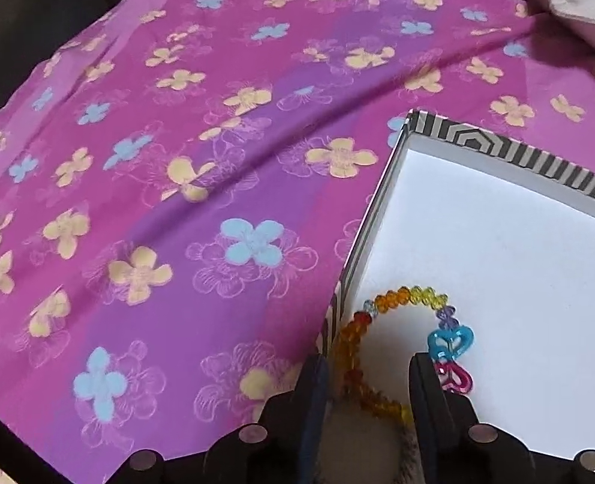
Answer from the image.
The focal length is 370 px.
Query: what is distance between the spot at column 392, row 18 and the bed at column 143, row 203
(in centimetres)
Result: That's roughly 33.4 centimetres.
Query: Need depth of the bed at column 143, row 203 from the camera. (in centimetres)
Result: That's 22.9 centimetres.
Query: Can you tell how far the spot at column 205, row 221 is from the camera? (in centimetres)
Result: Roughly 22.9 centimetres from the viewpoint.
Query: Could you work out the distance between the spot at column 407, row 21 and the spot at column 501, row 358? (in centimetres)
Result: I get 37.0 centimetres.
Query: How far do you reckon the spot at column 295, row 217 is from the spot at column 172, row 156? (in centimetres)
Result: Approximately 9.9 centimetres.
Query: Report the depth value at the spot at column 392, row 18. (in centimetres)
Result: About 36.0 centimetres from the camera.
Query: Camera distance of the spot at column 407, row 21? (in centimetres)
Result: That's 35.6 centimetres.
